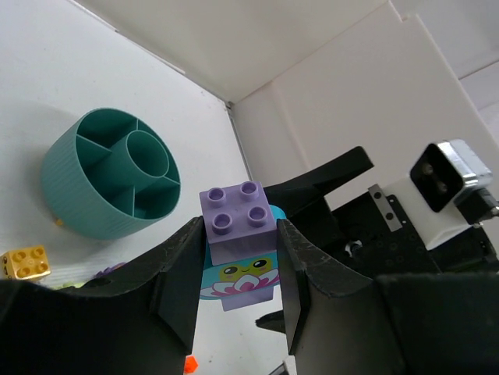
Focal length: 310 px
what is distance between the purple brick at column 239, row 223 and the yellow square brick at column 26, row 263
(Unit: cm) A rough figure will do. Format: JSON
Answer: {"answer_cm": 27}
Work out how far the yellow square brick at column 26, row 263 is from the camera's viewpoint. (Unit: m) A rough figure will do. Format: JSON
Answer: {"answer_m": 0.29}
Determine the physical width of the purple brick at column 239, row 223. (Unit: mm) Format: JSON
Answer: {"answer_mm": 31}
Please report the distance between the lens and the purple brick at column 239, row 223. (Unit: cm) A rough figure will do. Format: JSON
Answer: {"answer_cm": 14}
